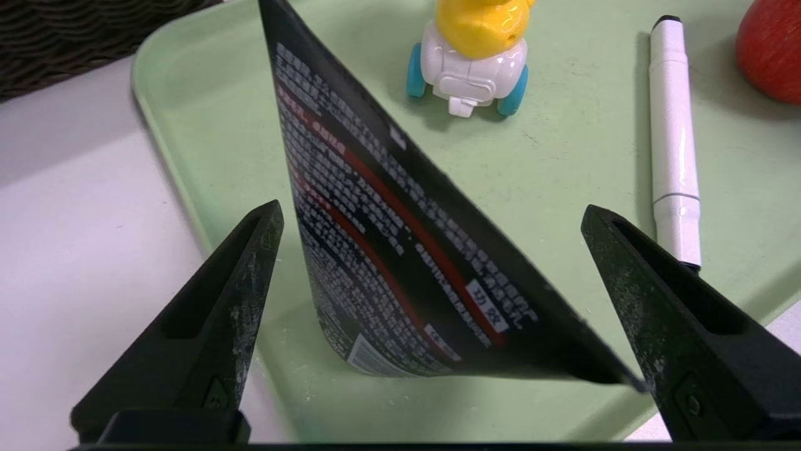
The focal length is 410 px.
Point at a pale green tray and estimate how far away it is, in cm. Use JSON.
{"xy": [557, 158], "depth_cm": 20.0}
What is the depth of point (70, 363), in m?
0.157
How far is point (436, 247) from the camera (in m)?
0.064
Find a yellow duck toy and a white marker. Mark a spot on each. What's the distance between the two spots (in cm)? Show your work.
Yellow duck toy: at (482, 25), depth ≈ 16.3 cm
White marker: at (677, 201), depth ≈ 17.6 cm
Difference in the image plane ≈ 11.3 cm
Depth difference = 17.6 − 16.3 = 1.3 cm
Distance = √(difference in the image plane² + depth difference²) = √(11.3² + 1.3²) = 11.4 cm
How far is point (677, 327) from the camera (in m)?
0.080
